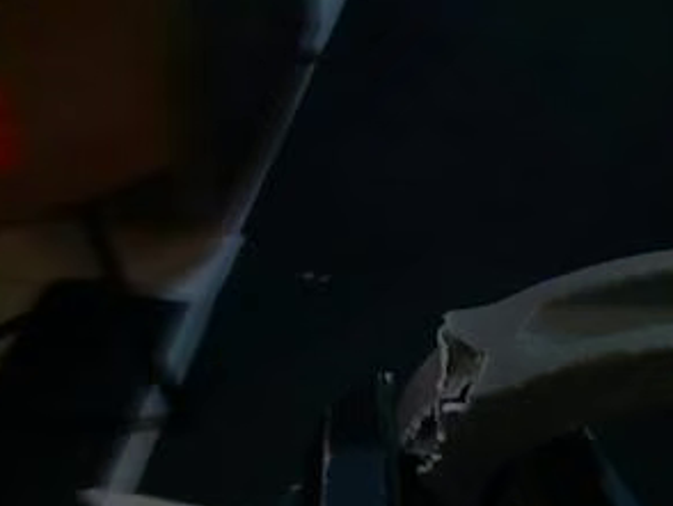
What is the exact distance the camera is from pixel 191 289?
43.64 inches

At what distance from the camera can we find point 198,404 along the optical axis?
38.86 inches

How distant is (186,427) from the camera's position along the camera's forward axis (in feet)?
3.177

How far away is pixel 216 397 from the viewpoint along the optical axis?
0.993 m

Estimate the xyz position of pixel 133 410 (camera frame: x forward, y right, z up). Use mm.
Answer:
(986, -212, -166)

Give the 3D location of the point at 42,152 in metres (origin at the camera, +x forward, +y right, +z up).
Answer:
(0.617, -0.192, 0.066)

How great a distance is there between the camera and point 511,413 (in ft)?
0.250

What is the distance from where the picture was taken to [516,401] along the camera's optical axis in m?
0.076

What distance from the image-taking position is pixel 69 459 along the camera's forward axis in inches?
37.19

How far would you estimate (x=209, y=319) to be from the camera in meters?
1.072
